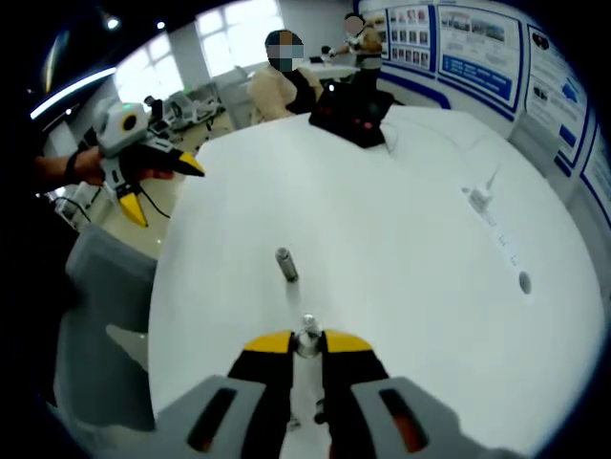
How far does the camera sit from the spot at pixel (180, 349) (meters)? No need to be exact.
0.19 m

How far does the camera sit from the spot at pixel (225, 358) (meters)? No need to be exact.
0.19 m

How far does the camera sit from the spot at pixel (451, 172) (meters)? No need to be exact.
0.33 m

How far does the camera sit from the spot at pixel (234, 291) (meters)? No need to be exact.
0.24 m

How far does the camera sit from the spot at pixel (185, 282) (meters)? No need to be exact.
0.25 m

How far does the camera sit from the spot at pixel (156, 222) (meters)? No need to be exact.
1.61 m

